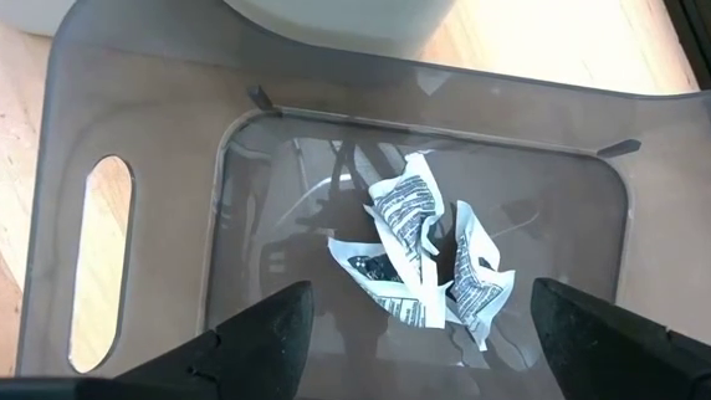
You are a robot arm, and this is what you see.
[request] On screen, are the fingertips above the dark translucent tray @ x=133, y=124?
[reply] no
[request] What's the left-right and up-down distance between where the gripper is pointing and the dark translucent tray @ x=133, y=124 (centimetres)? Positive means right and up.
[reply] -7.9, 4.3
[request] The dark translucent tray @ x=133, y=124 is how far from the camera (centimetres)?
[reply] 11.0
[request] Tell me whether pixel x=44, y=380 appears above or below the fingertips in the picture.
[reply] below
